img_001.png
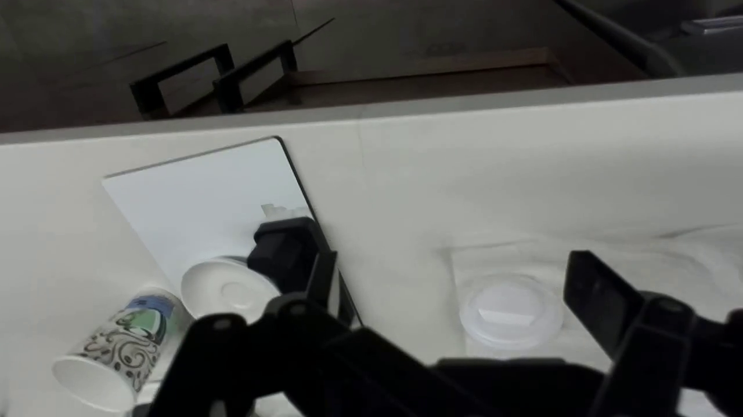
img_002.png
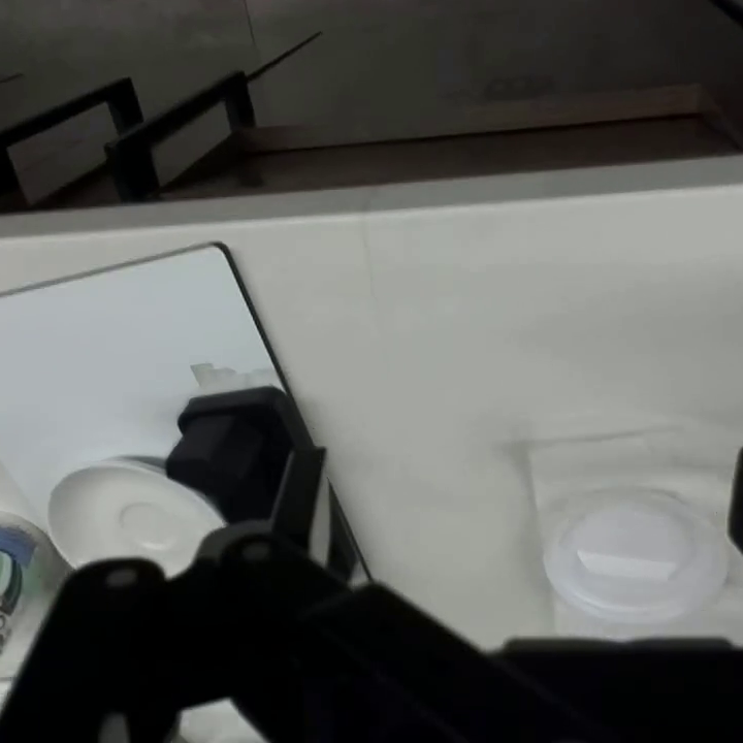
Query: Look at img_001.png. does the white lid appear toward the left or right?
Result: right
